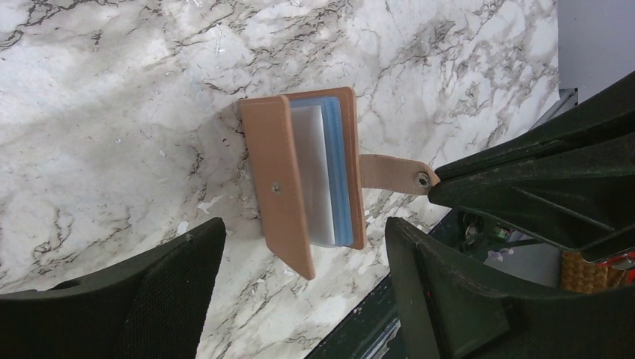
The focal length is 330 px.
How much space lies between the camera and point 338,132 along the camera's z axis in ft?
0.632

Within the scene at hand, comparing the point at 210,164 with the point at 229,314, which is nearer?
the point at 210,164

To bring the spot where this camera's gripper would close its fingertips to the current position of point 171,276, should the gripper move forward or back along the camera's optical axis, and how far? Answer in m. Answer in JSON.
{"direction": "back", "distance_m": 0.055}

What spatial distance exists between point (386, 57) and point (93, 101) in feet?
0.764

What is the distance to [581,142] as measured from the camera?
0.137 m

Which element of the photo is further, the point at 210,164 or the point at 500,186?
the point at 210,164

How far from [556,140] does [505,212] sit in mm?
43

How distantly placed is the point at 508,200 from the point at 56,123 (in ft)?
0.755

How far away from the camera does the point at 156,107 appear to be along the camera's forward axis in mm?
189

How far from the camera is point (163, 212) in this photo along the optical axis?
20.1 centimetres

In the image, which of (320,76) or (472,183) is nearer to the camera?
(472,183)

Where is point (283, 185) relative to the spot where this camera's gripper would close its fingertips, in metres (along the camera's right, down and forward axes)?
(-0.015, -0.017, 0.045)

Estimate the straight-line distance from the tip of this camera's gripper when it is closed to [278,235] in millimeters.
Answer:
78

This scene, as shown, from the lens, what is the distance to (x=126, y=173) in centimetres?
18.5

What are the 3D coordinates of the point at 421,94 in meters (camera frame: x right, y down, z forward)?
(0.106, -0.093, 0.338)

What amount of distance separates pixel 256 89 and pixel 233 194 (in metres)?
0.076

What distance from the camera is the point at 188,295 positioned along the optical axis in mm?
107

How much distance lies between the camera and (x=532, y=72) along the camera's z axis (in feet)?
1.626

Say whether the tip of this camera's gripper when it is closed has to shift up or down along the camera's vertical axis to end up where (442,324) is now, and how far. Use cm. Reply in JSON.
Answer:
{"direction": "down", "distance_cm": 1.8}

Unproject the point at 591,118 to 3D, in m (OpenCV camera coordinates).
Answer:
(0.113, -0.027, 0.133)

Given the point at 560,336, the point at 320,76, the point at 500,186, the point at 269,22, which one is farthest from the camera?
the point at 320,76

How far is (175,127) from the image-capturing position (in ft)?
0.649

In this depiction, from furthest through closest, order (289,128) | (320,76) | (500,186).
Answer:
1. (320,76)
2. (289,128)
3. (500,186)

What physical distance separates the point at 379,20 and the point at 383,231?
0.657 ft

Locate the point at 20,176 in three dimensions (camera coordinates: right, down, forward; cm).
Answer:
(-14.7, -0.4, 15.8)

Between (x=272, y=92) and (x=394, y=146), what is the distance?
145 mm

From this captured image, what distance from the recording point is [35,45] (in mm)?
154
